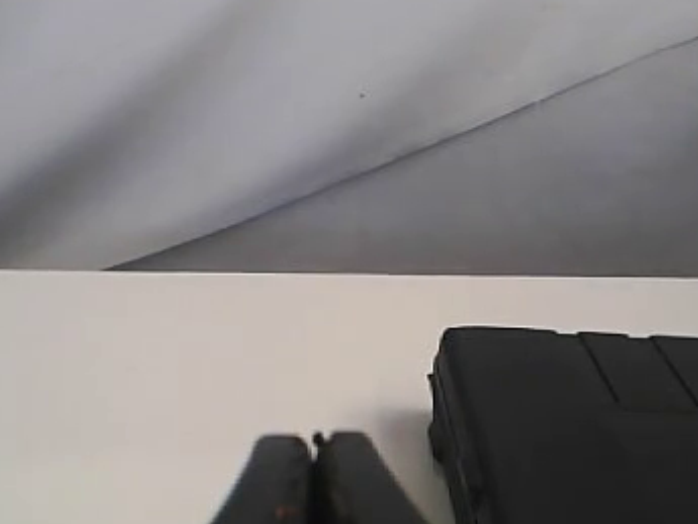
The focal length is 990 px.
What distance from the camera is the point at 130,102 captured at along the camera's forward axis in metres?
0.887

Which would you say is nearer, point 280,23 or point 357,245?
point 280,23

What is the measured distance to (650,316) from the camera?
2.293 feet

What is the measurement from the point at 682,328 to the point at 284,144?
0.413 m

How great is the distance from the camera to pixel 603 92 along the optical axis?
0.998 meters

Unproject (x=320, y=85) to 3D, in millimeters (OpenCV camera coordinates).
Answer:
(-26, -163, 924)

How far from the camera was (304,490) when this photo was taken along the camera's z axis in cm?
9.9

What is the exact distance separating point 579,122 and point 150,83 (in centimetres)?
42.3

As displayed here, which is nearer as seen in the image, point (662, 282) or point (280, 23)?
point (662, 282)

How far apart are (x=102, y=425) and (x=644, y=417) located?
0.889 feet

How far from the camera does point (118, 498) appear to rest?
1.524ft

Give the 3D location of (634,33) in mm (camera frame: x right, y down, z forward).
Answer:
(272, -218, 976)

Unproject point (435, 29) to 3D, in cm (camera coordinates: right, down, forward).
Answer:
(8.0, -21.4, 92.9)

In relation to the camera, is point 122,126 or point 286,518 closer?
point 286,518

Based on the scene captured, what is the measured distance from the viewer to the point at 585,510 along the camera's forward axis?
0.396 m

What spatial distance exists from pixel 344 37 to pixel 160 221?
244mm

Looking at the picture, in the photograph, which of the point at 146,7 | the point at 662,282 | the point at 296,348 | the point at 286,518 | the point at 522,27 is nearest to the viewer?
the point at 286,518

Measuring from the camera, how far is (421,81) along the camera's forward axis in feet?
3.106

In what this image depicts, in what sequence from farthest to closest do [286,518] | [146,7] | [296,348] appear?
1. [146,7]
2. [296,348]
3. [286,518]

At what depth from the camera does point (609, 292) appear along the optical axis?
2.406 feet

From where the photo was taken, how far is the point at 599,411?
469mm

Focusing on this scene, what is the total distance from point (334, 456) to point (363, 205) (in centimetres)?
88.2

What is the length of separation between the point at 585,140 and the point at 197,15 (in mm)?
408
